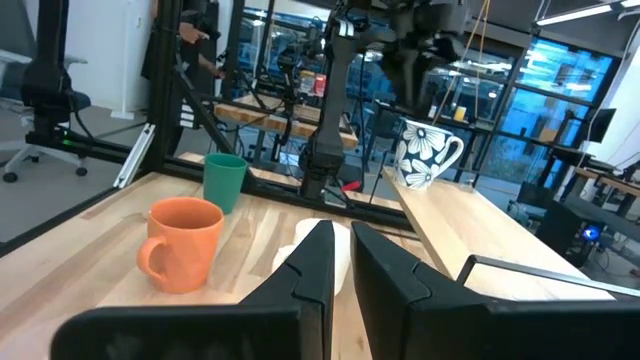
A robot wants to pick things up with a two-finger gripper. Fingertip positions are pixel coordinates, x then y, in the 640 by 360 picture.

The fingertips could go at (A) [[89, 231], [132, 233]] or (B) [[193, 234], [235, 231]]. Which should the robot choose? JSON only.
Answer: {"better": "B", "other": "misses"}

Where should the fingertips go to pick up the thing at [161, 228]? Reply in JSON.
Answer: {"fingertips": [[137, 243], [218, 252]]}

